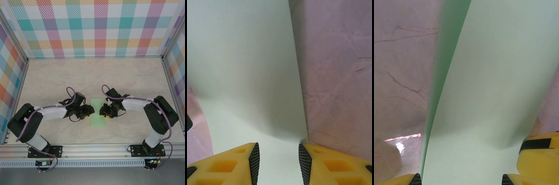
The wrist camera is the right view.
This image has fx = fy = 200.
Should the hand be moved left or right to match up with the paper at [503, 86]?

right

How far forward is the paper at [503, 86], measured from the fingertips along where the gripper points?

5.0 centimeters

